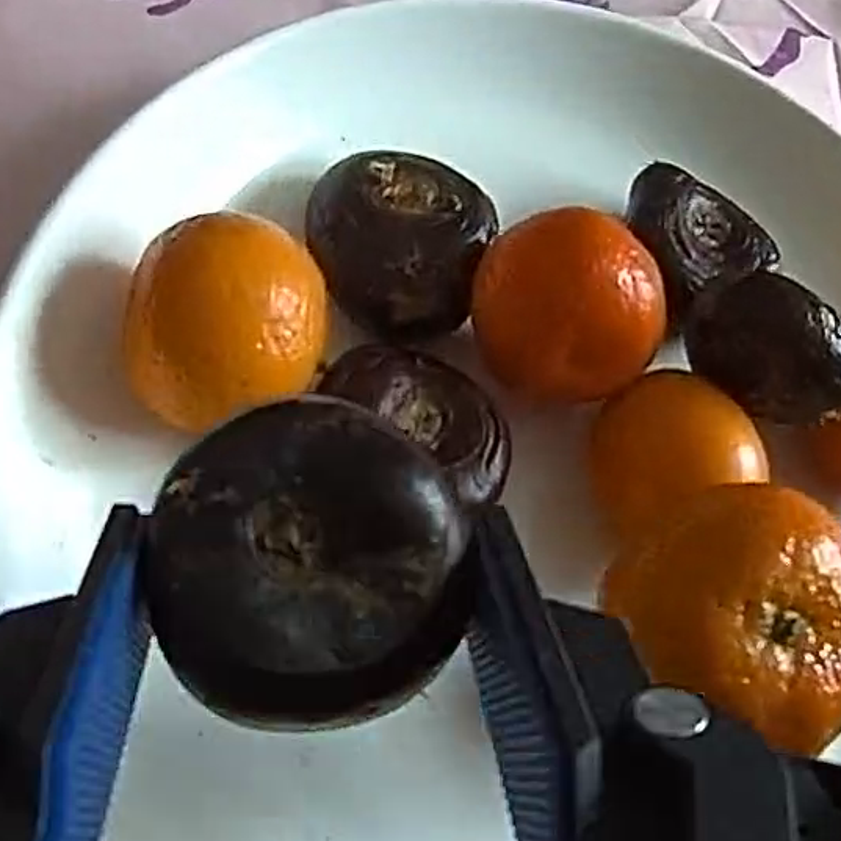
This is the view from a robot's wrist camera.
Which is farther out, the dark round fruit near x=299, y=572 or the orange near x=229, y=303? the orange
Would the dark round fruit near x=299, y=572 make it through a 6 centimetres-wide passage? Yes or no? yes
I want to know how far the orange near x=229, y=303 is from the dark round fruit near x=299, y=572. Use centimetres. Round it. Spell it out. seven centimetres
